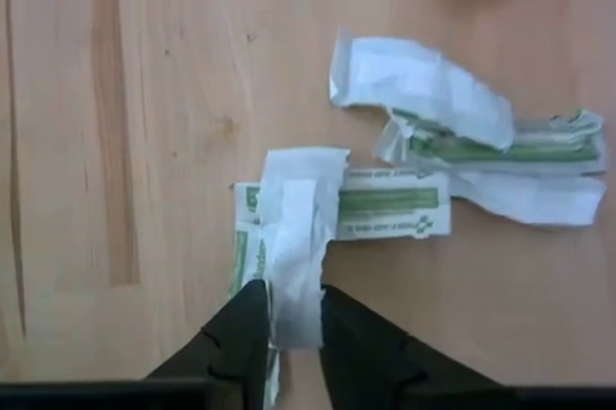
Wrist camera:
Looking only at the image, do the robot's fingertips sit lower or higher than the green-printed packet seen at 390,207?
Lower.
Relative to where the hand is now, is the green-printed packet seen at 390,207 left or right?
Right.
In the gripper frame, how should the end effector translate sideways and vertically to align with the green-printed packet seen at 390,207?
Right: 27 mm, then up: 23 mm.
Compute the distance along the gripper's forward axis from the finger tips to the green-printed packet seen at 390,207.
12 mm.
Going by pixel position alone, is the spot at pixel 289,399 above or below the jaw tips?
Below.
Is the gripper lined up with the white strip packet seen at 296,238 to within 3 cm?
Yes.
